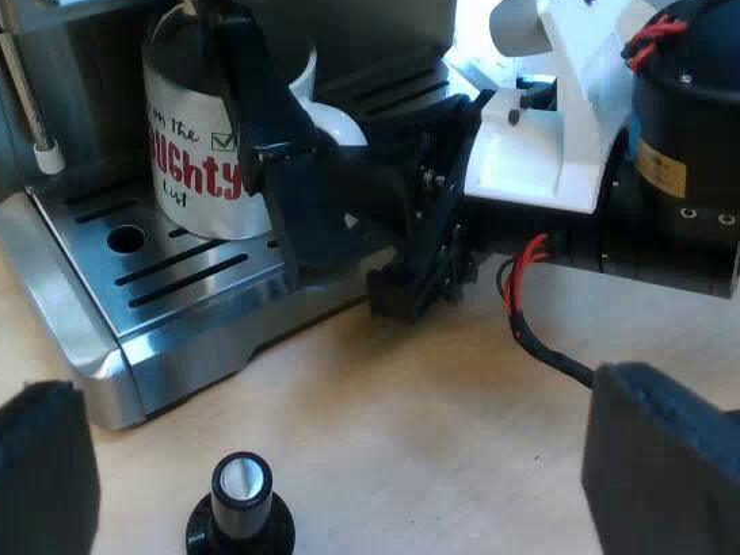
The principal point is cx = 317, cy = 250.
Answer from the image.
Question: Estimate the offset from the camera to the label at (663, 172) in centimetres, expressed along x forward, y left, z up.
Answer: [28.2, -11.8, 2.7]

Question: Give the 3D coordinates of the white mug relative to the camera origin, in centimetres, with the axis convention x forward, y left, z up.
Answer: [40.0, 5.6, 2.6]

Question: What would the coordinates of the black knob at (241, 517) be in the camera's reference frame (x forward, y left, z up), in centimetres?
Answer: [33.3, 3.0, -10.8]

